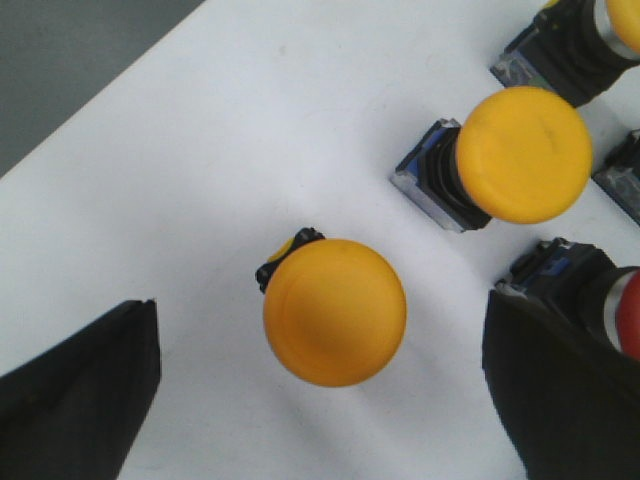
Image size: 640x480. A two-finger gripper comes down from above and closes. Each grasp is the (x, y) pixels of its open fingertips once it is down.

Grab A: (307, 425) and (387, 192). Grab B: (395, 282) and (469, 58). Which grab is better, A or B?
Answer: A

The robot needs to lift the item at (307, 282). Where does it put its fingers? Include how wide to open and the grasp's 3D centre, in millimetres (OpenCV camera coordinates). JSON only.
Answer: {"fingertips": [[247, 362], [397, 237]], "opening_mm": 62, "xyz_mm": [1, 26, 157]}

